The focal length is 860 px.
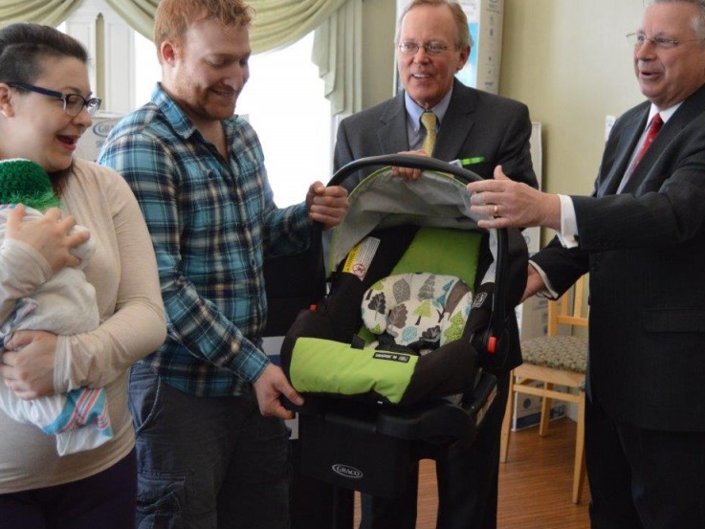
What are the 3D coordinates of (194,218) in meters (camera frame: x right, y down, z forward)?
(-0.32, -0.09, 1.72)

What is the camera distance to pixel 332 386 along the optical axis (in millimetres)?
1568

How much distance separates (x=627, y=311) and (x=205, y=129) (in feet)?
3.62

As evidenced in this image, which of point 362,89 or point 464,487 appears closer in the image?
point 464,487

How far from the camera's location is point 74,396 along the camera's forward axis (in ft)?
4.53

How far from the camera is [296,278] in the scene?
90.6 inches

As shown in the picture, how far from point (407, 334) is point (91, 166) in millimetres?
797

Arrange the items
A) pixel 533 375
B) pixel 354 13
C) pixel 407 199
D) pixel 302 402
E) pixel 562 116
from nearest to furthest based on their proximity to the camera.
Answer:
pixel 302 402, pixel 407 199, pixel 533 375, pixel 562 116, pixel 354 13

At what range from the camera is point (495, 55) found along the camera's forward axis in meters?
5.16

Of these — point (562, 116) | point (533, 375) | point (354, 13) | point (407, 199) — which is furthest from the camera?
point (354, 13)

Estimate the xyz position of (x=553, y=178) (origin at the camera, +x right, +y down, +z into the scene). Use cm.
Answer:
(112, -48, 477)

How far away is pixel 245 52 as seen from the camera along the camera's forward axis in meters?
1.74

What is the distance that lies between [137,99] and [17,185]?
441cm

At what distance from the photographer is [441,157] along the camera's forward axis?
229 centimetres

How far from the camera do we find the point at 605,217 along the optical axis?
1921 mm

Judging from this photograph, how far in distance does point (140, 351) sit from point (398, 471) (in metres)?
0.51

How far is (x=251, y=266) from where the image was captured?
183 cm

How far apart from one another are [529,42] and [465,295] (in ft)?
11.1

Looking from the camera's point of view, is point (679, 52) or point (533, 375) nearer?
point (679, 52)

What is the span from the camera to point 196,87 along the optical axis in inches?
67.0

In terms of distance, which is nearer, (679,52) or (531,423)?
(679,52)

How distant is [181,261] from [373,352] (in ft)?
1.46

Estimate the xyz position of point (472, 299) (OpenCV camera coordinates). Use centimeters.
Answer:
(27, 8, 197)
